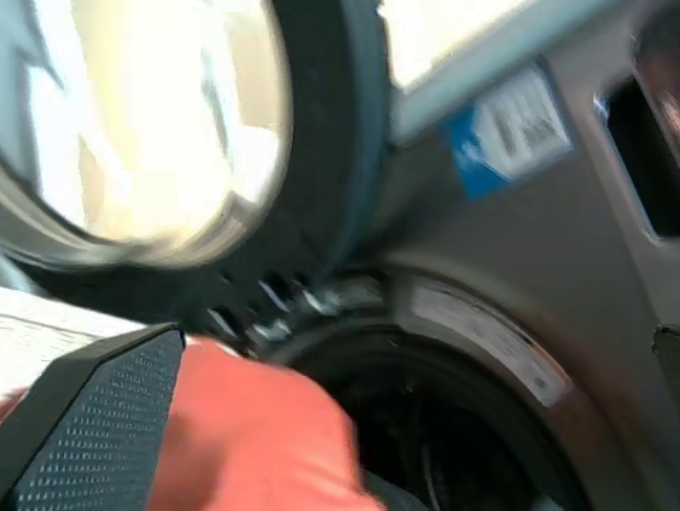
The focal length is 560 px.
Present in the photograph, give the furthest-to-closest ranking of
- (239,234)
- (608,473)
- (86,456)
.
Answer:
(239,234), (608,473), (86,456)

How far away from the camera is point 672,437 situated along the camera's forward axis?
0.269 metres

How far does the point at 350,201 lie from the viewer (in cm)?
35.6

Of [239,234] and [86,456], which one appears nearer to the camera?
[86,456]

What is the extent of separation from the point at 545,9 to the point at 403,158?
129mm

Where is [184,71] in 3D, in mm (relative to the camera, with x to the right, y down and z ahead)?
(-94, -111, 346)

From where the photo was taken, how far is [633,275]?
0.958 ft

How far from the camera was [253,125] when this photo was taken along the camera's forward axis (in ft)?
1.144

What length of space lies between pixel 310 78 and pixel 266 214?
0.320 feet

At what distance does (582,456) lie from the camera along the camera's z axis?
0.300 m

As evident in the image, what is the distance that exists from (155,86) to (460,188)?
204 mm

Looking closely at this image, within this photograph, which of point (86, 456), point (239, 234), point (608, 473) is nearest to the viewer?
point (86, 456)

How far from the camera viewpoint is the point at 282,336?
46.8cm

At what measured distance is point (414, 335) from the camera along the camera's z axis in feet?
1.276

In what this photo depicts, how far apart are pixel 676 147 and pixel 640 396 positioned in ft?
0.431

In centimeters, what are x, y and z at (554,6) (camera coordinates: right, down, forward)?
(12.3, -14.3, 32.3)

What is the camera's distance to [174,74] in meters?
0.350

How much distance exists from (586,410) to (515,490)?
7.1 centimetres

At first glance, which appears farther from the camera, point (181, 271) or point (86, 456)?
point (181, 271)

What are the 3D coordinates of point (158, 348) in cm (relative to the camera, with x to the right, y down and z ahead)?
(-3.3, 1.7, 10.1)

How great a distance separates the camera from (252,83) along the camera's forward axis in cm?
33.5

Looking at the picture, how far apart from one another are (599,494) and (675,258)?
134 millimetres
